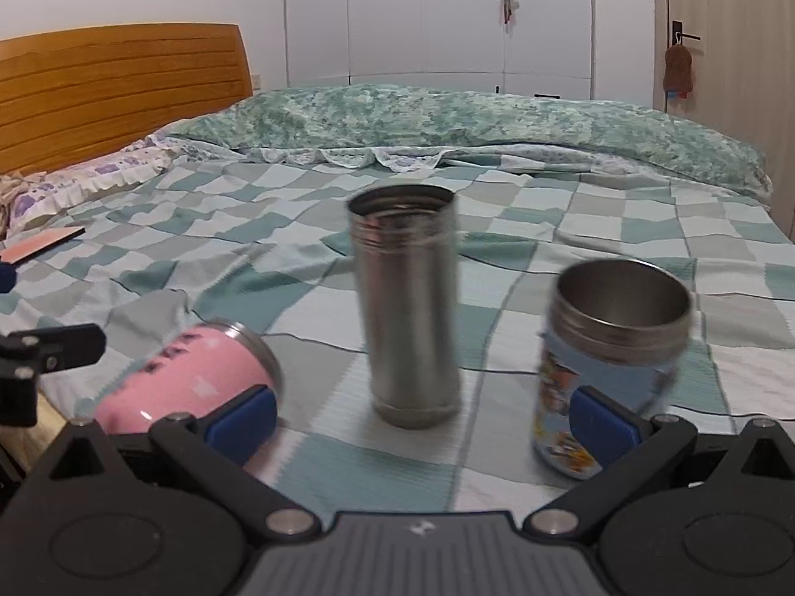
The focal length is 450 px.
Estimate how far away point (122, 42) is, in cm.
128.9
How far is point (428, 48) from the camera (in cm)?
208.1
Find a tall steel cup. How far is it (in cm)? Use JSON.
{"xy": [401, 226], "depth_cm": 23.0}
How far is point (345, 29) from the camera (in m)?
2.176
